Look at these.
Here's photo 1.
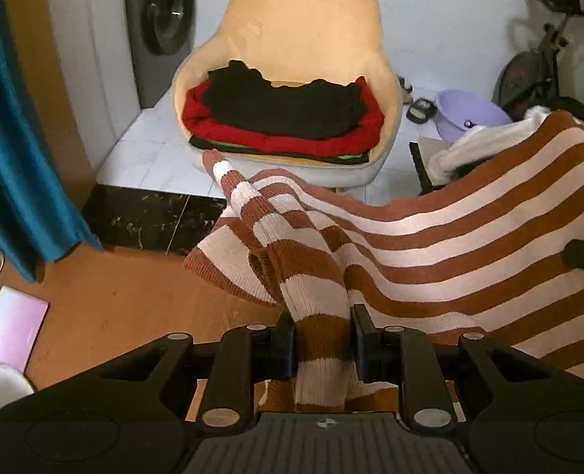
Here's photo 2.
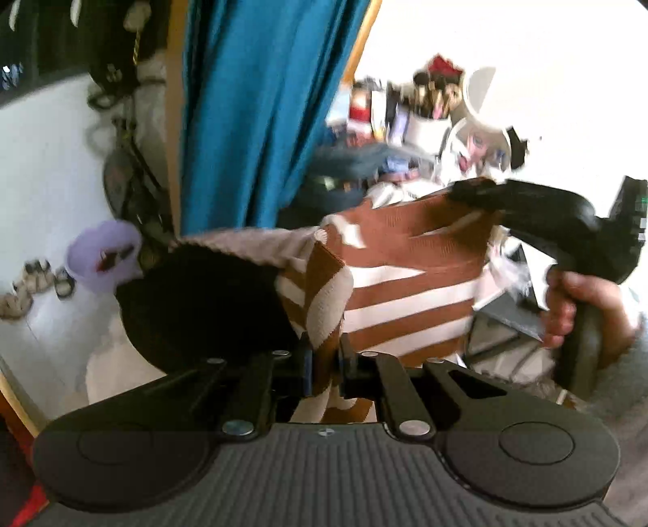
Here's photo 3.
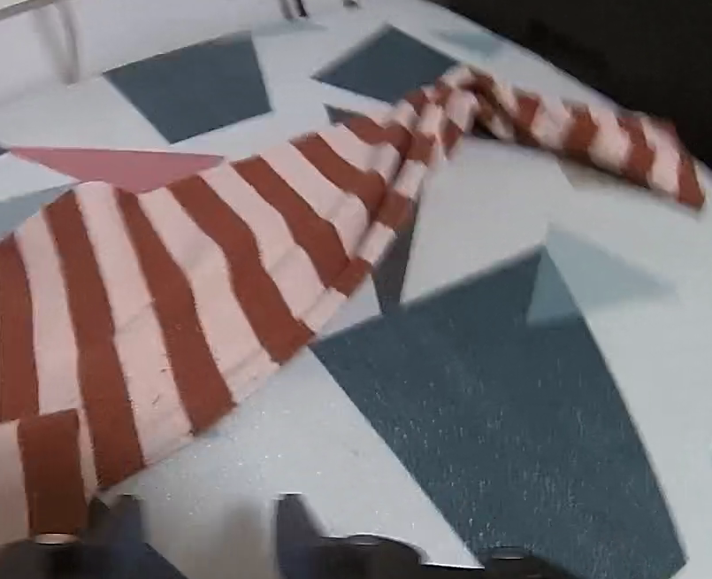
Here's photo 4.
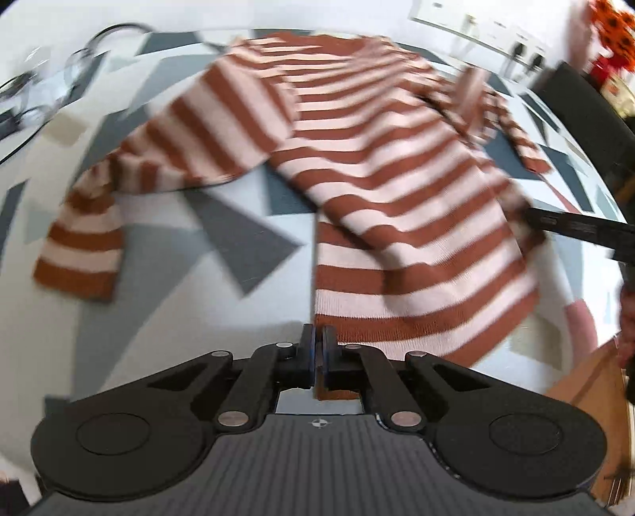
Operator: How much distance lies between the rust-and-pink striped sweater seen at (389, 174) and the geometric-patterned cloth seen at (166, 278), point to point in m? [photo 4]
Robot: 0.189 metres
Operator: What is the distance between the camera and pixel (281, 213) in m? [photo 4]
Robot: 0.217 metres
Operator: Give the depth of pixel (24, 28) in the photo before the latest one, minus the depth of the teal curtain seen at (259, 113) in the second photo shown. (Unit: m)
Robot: -0.058 metres
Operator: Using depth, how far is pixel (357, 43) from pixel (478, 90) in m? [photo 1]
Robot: 1.435 metres
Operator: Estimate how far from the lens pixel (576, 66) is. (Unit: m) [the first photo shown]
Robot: 1.361 metres
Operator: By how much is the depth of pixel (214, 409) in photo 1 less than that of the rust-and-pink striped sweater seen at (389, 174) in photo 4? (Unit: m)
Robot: 0.171 metres
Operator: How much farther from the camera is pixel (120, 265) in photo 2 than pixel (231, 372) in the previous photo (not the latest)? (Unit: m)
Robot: 0.963 metres
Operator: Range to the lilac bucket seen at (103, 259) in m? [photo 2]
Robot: 1.296 metres
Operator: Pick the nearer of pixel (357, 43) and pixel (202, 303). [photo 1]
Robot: pixel (357, 43)
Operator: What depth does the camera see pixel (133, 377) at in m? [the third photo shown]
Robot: 0.224 metres
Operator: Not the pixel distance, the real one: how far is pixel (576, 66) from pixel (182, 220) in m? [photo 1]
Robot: 2.080 metres
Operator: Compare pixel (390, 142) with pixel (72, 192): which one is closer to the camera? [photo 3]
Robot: pixel (72, 192)
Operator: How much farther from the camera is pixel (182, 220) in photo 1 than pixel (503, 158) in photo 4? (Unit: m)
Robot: 0.930 metres
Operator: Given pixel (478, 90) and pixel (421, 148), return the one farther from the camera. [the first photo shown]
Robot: pixel (478, 90)
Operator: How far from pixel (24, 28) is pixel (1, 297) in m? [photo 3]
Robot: 0.222 metres
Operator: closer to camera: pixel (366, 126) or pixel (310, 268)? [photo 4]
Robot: pixel (310, 268)
